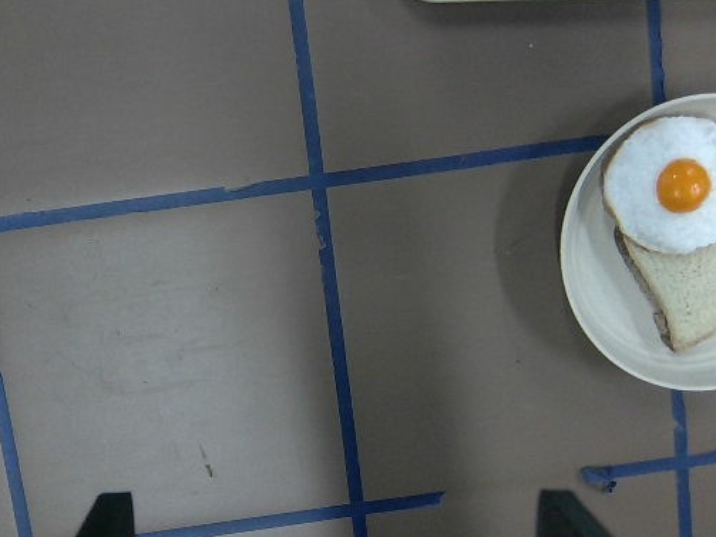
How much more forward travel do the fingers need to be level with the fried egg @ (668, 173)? 11.1 in.
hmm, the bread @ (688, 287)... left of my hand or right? Right.
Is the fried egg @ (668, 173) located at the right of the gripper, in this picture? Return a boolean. True
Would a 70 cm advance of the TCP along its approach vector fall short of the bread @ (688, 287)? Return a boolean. False
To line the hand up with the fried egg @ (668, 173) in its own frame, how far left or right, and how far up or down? Right by 9.4 in / up by 3.6 in.
